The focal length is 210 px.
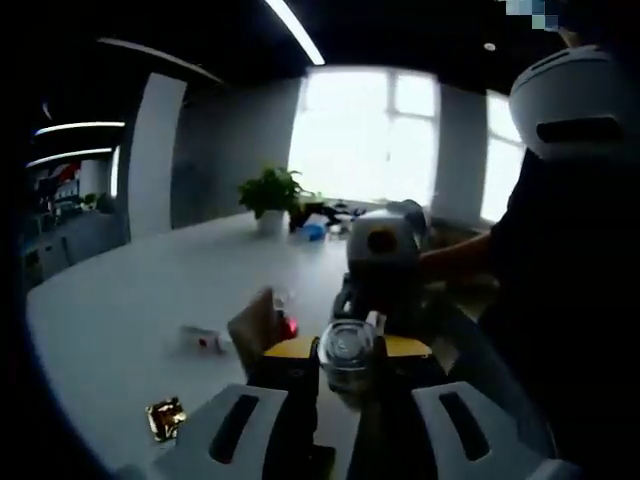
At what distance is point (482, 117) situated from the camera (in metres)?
1.777

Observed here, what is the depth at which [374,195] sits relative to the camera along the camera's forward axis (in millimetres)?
2310

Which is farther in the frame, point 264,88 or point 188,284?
point 264,88

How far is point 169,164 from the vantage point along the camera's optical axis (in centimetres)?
191.4

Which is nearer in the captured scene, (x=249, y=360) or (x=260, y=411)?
(x=260, y=411)

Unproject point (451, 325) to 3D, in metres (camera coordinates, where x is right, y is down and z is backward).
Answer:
(0.135, 0.096, -0.219)

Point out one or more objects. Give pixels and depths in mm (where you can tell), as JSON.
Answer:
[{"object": "white table", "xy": [130, 300]}, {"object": "potted plant", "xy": [270, 195], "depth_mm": 983}, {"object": "red-based bottle", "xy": [288, 322], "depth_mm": 203}, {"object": "small gold packet", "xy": [165, 417]}, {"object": "clear bottle", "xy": [347, 355]}, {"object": "tan tube", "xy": [255, 322], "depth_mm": 139}]

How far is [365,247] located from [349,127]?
238.5cm

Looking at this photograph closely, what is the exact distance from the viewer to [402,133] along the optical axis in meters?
2.083

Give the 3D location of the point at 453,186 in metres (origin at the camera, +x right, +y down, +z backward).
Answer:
(1.275, -0.669, -2.074)

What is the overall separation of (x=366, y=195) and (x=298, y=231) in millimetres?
1497

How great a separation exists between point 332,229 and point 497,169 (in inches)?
86.73

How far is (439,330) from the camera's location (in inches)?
9.22

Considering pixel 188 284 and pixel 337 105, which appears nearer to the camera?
pixel 188 284

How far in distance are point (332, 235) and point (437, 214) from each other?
157.4 cm

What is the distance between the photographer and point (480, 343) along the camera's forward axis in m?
0.167

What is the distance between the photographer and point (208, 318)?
1.188 ft

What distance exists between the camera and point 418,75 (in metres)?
1.830
